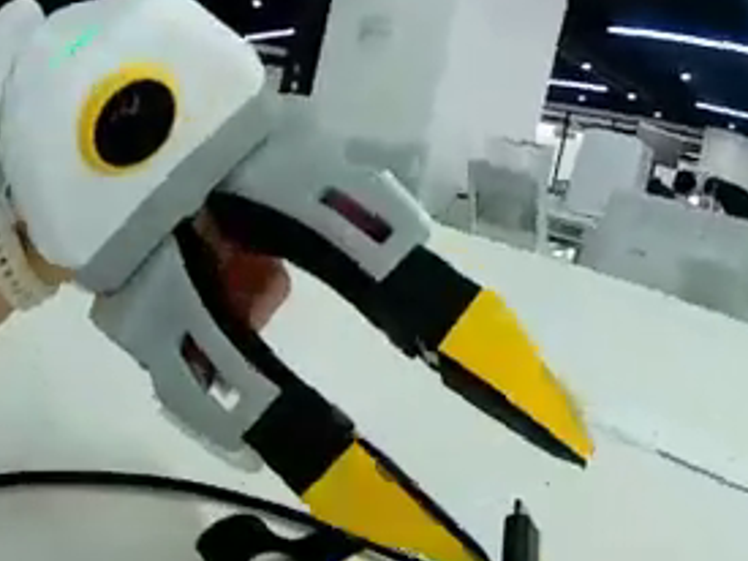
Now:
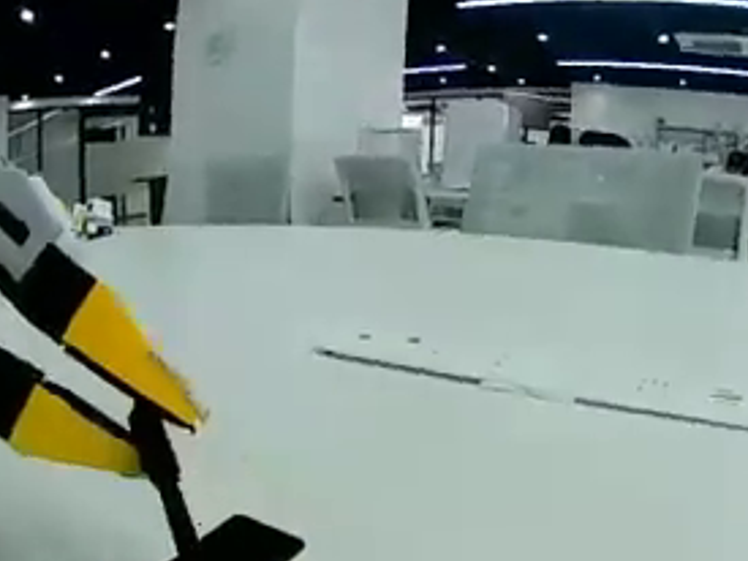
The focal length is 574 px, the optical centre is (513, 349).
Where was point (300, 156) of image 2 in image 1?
[435, 150]
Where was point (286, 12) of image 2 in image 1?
[445, 7]
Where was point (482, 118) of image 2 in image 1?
[615, 152]
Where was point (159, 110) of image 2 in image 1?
[304, 70]
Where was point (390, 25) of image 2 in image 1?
[542, 38]
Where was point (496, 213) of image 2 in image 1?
[615, 252]
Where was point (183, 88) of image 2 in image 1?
[332, 59]
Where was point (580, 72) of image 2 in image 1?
[716, 117]
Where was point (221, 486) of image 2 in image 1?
hidden
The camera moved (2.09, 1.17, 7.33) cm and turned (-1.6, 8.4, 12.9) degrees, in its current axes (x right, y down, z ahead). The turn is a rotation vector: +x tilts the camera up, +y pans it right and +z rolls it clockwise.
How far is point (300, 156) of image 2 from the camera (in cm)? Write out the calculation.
In image 1: (435, 150)
Lens distortion: too large to triangulate
Estimated depth ≈ 258.1 cm
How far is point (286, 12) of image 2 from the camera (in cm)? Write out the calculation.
In image 1: (445, 7)
Lens distortion: too large to triangulate
Estimated depth ≈ 231.1 cm
